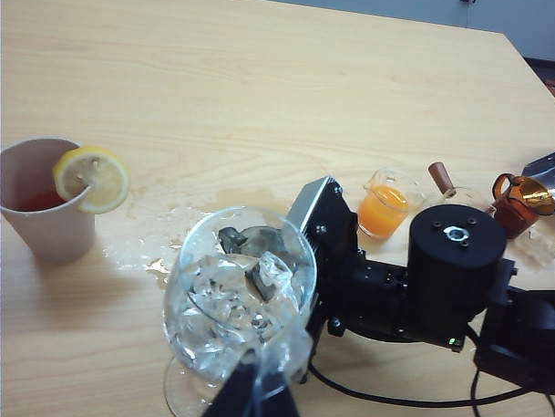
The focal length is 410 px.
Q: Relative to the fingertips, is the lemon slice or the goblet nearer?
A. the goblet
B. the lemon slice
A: A.
